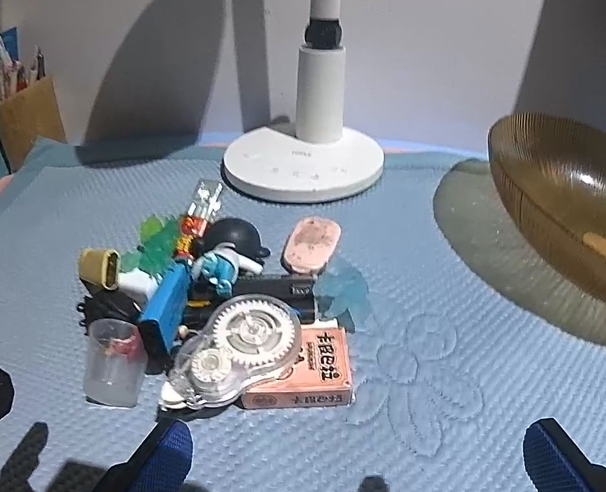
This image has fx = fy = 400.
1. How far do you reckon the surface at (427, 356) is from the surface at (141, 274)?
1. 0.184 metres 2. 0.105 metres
1
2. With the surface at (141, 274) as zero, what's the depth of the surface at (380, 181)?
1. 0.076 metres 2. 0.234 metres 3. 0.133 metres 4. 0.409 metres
3
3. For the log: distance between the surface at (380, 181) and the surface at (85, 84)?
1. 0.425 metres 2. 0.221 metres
1
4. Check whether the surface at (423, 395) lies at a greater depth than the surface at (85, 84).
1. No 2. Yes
1
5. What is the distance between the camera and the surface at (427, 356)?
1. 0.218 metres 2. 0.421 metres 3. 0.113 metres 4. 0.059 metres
1
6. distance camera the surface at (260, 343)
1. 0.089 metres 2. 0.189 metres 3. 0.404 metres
2
